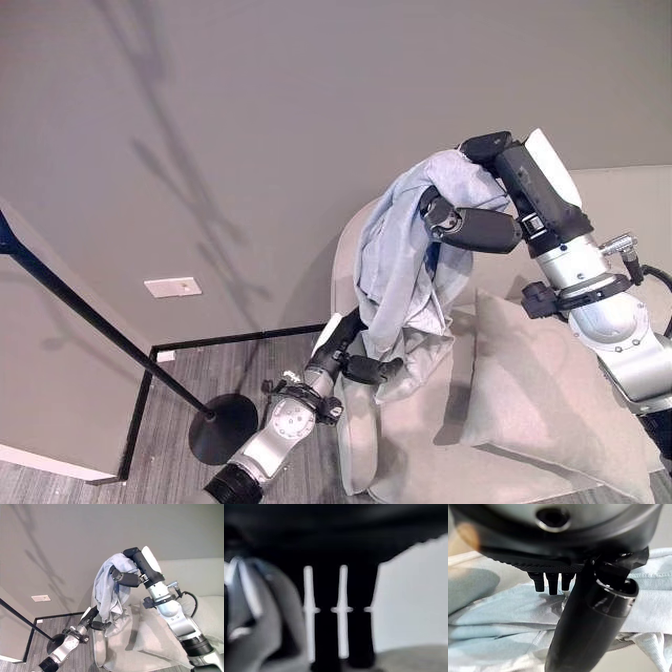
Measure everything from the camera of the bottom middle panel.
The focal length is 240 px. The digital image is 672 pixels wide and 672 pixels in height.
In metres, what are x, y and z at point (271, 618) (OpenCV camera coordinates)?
(-0.020, 0.010, 0.072)

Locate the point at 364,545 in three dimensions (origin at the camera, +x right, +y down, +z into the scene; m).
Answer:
(0.008, -0.012, 0.075)

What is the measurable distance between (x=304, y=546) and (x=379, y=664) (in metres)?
0.089

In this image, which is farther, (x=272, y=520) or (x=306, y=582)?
(x=306, y=582)

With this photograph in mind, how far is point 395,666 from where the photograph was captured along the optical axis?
133mm

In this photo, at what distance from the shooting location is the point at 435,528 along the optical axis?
74 mm

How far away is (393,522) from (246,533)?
39 mm

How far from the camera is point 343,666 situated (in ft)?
0.304

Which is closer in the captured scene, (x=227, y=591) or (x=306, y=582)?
(x=227, y=591)

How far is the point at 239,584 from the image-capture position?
0.246 feet

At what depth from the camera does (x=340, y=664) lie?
9.1 centimetres

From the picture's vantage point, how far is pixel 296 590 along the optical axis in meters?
0.081

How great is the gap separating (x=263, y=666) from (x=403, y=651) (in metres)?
0.094

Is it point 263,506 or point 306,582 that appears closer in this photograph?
point 263,506

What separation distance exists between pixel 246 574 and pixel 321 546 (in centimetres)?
2.5

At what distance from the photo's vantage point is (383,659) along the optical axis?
13.3cm

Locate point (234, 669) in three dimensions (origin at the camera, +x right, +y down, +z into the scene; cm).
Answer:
(-3.0, 2.4, 6.7)

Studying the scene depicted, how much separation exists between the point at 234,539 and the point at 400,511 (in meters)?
0.043

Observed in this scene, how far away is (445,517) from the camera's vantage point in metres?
0.072

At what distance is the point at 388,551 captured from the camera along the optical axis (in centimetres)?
8.1

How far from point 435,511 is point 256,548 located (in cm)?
5.0
